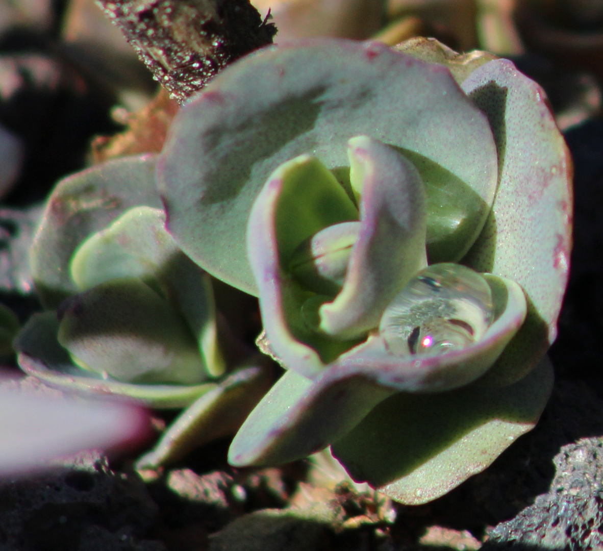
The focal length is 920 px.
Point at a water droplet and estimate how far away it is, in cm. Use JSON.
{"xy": [438, 311], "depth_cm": 3.7}
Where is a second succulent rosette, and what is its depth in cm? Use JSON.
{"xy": [381, 249], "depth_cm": 3.6}
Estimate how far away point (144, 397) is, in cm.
4.5
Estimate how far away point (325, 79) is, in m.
0.037
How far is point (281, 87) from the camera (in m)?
0.036
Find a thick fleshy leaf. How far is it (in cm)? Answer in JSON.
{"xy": [300, 126], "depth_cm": 3.8}
